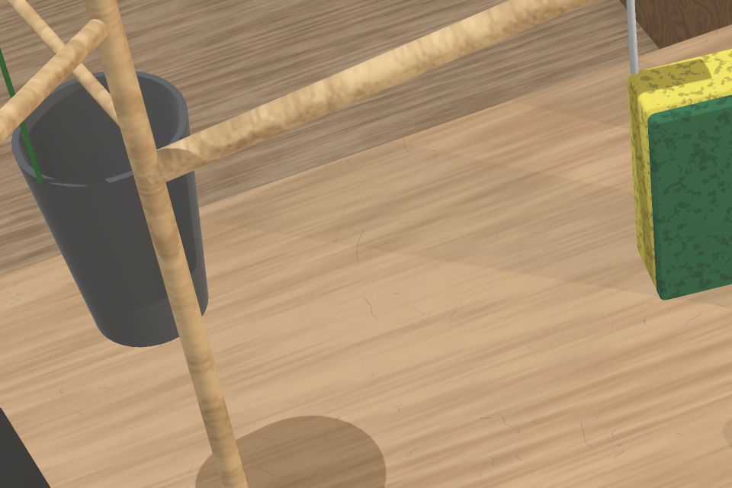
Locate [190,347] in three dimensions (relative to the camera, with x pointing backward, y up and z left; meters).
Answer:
(-0.787, -0.040, 0.068)

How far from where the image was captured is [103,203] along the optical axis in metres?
0.834

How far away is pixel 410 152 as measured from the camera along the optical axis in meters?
1.166

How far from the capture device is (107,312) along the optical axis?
2.925ft

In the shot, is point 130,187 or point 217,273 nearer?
point 130,187

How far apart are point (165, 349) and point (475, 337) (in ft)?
0.540

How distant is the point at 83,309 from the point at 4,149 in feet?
4.349

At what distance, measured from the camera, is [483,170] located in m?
1.146

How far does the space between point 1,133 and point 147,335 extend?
11.31 inches

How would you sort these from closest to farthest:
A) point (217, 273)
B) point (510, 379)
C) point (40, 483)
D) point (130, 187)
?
point (40, 483) < point (130, 187) < point (510, 379) < point (217, 273)

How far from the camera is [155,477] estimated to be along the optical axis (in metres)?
1.012

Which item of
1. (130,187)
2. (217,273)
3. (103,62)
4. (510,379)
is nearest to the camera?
(103,62)

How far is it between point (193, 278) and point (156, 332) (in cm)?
2.9

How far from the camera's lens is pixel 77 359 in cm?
108.0

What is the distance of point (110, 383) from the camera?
1.064 metres

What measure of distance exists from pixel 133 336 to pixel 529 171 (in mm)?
319

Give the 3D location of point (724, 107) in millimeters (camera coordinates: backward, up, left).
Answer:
(-724, 49, -128)

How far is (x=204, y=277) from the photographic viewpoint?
909mm

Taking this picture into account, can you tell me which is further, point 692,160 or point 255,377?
point 255,377

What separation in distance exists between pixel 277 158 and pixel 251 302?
4.038 feet

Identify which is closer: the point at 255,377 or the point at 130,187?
the point at 130,187

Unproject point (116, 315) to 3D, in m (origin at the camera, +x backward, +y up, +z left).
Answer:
(-0.891, -0.031, 0.109)

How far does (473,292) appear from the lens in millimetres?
1076
